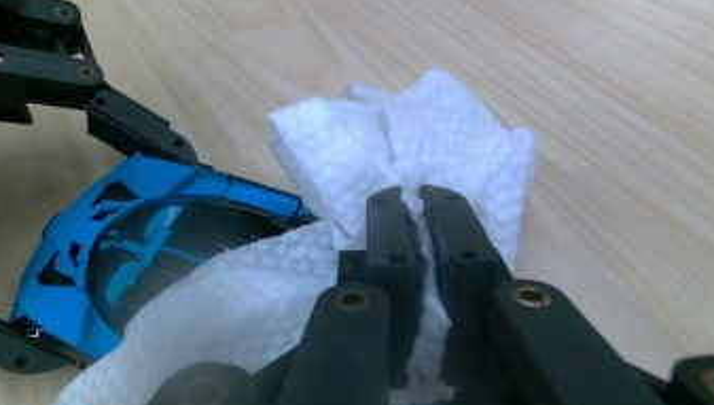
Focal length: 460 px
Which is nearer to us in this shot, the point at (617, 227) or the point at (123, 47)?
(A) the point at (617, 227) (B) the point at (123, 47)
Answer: A
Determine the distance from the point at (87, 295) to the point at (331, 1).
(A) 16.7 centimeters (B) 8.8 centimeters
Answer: A
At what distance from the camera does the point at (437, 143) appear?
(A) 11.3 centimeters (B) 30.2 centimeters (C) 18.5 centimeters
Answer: A
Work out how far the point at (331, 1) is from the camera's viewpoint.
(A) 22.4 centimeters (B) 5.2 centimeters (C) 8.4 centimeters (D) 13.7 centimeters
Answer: A
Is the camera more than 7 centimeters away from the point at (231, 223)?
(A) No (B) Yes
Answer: B
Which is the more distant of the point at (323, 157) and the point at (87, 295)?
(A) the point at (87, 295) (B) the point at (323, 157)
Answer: A
